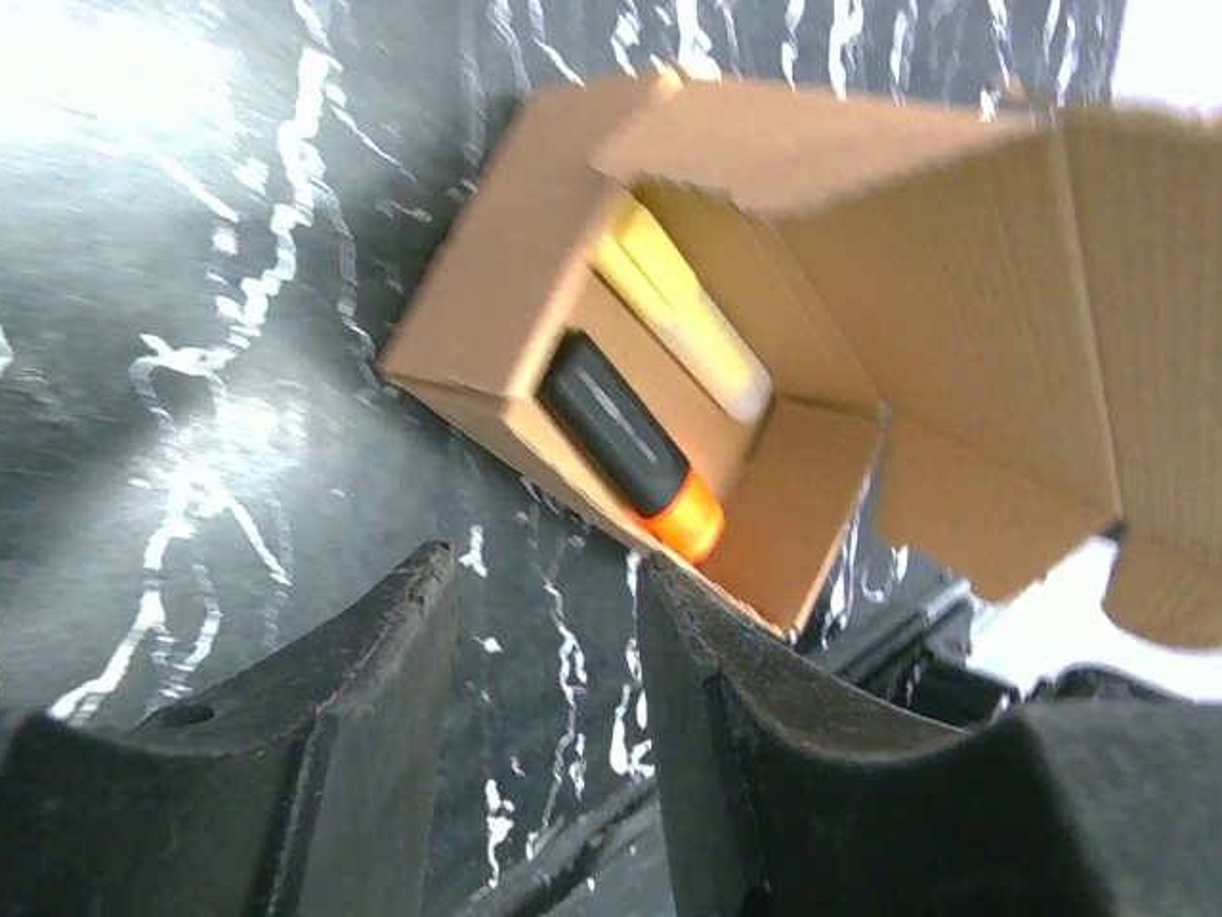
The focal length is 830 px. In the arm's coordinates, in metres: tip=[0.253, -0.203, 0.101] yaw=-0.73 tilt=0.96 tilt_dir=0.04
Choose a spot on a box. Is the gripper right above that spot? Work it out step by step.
Box: at (1051, 310)
Where the gripper would land: (303, 471)
Gap right in the picture ~ 0.121 m
Gap up in the picture ~ 0.041 m
Picture right, in the arm's axes = (cos(yaw), sin(yaw)) = (cos(-0.73), sin(-0.73)) = (0.745, -0.667)
Picture up, in the arm's axes = (-sin(yaw), cos(yaw)) = (0.667, 0.745)
Move = gap right * picture right + gap up * picture up = 0.121 * (0.745, -0.667) + 0.041 * (0.667, 0.745) = (0.117, -0.050) m
Goal = tip + move = (0.253, -0.203) + (0.117, -0.050) = (0.370, -0.253) m
Length of the move = sqrt(0.117**2 + (-0.050)**2) = 0.127 m
Lined up (within 0.02 m)? 0.127 >= 0.02, so no
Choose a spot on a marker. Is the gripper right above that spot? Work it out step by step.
Marker: at (585, 392)
Where the gripper would land: (303, 471)
Gap right in the picture ~ 0.086 m
Gap up in the picture ~ 0.011 m
Picture right, in the arm's axes = (cos(yaw), sin(yaw)) = (cos(-0.73), sin(-0.73)) = (0.745, -0.667)
Picture up, in the arm's axes = (-sin(yaw), cos(yaw)) = (0.667, 0.745)
Move = gap right * picture right + gap up * picture up = 0.086 * (0.745, -0.667) + 0.011 * (0.667, 0.745) = (0.071, -0.049) m
Goal = tip + move = (0.253, -0.203) + (0.071, -0.049) = (0.324, -0.252) m
Length of the move = sqrt(0.071**2 + (-0.049)**2) = 0.086 m
Lined up (within 0.02 m)? 0.086 >= 0.02, so no
